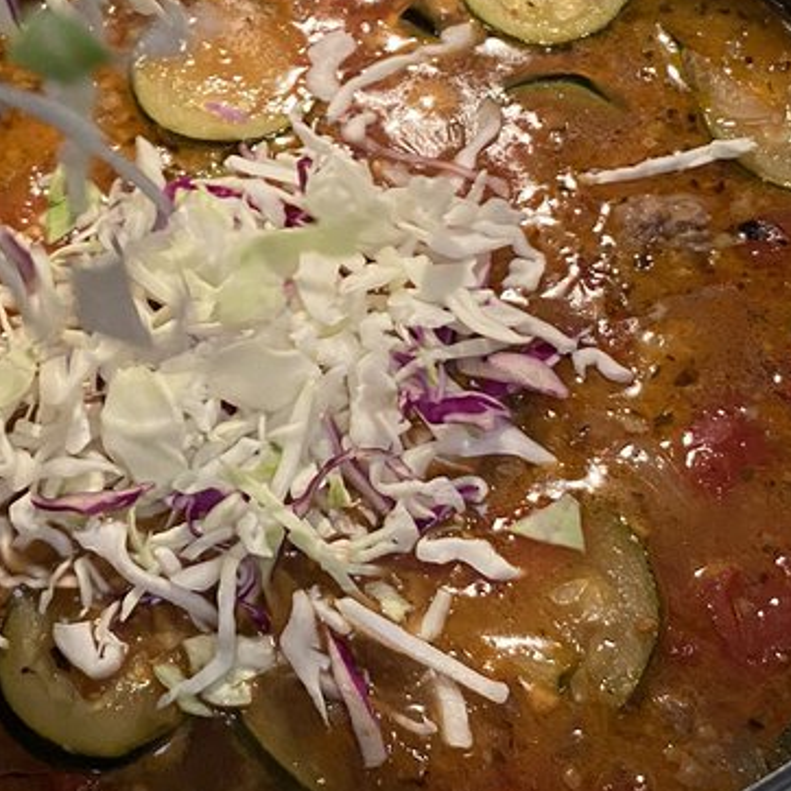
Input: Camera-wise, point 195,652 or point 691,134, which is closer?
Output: The nearer to the camera, of point 195,652 and point 691,134, is point 195,652.
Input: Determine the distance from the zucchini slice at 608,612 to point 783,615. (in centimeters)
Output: The Euclidean distance from the zucchini slice at 608,612 to point 783,615 measures 3.4 cm.
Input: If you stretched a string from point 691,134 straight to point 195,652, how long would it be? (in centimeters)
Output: A straight line from point 691,134 to point 195,652 would be 16.7 cm long.
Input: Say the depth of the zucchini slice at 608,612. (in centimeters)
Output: Looking through the camera, the zucchini slice at 608,612 is about 52.9 cm away.
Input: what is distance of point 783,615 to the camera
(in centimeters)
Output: In camera coordinates, point 783,615 has a depth of 53.1 cm.
